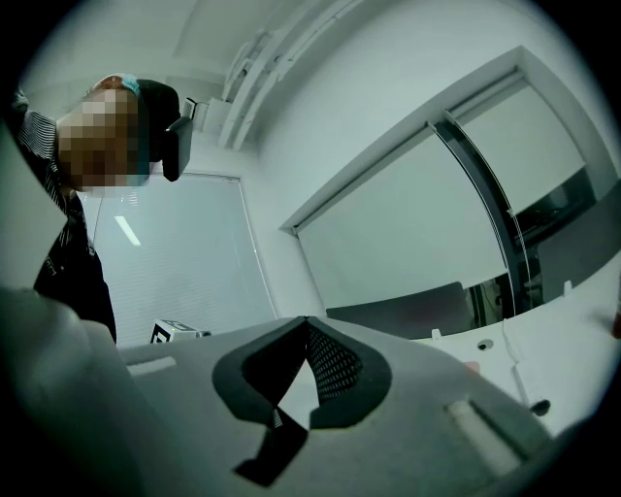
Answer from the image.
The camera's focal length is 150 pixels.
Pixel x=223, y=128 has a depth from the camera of 108 centimetres.
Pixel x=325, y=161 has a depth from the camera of 88 centimetres.
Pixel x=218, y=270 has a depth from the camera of 91 centimetres.
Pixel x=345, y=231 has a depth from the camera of 100 centimetres.
